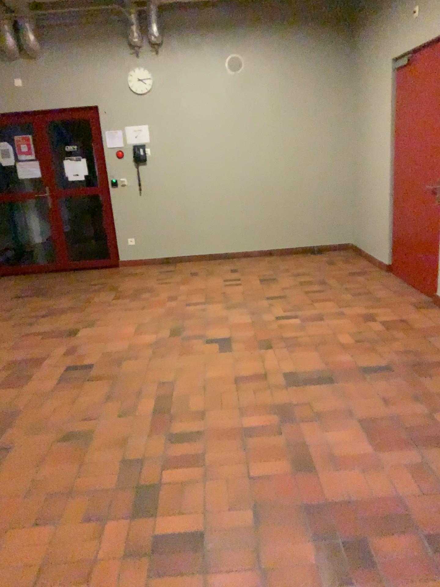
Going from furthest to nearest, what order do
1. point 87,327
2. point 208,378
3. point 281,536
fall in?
point 87,327, point 208,378, point 281,536

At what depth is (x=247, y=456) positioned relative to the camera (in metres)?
2.35

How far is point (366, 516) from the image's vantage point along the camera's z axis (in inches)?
75.4

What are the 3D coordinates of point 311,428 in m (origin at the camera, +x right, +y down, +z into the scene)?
(0.48, 0.74, 2.54)

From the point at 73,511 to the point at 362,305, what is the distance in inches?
122

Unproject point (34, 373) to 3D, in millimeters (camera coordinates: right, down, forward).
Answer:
(-1314, 617, 3451)

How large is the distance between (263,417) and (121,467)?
2.66ft

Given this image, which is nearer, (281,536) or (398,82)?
(281,536)

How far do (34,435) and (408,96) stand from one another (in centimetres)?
429

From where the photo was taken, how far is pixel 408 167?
4.68m

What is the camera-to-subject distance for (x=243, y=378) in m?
3.17

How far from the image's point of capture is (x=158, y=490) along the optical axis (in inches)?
84.6

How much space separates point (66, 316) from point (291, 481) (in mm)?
3135

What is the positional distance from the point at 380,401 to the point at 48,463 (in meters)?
1.81

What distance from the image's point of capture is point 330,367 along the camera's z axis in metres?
3.22

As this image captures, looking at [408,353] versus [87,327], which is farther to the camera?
[87,327]

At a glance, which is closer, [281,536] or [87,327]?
[281,536]

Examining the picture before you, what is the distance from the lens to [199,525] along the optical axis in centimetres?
193

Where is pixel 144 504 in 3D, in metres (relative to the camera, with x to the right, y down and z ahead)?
(-0.32, 0.93, 2.07)

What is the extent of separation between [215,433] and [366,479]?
801 mm

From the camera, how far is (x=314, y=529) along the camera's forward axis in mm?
1860

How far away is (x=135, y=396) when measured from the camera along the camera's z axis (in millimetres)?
3023

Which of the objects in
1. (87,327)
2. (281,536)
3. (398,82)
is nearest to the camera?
(281,536)
